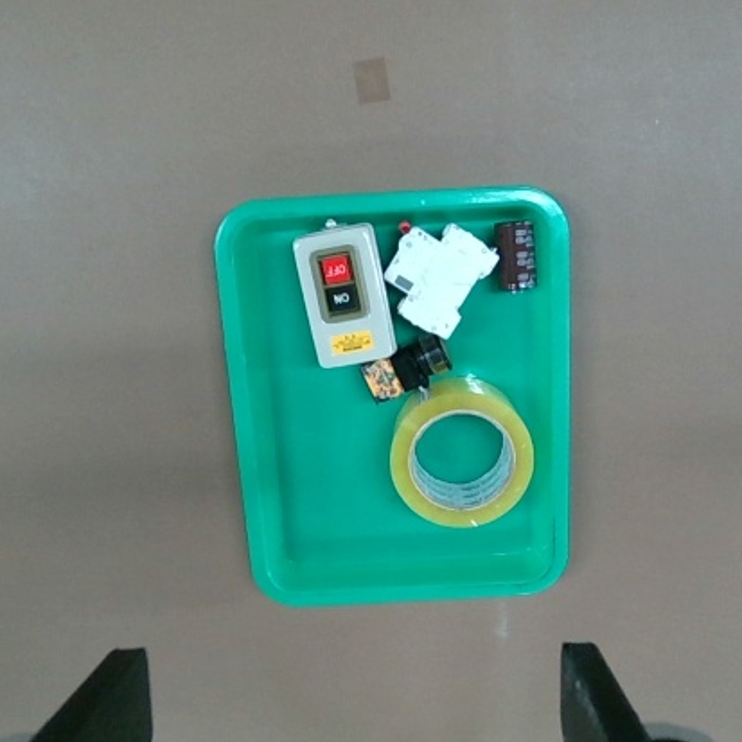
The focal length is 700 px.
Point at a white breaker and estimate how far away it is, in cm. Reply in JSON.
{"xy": [439, 279], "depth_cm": 51.3}
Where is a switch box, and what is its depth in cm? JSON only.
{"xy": [340, 297], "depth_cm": 49.9}
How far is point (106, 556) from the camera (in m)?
0.607
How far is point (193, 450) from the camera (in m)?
0.582
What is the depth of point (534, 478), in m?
0.587
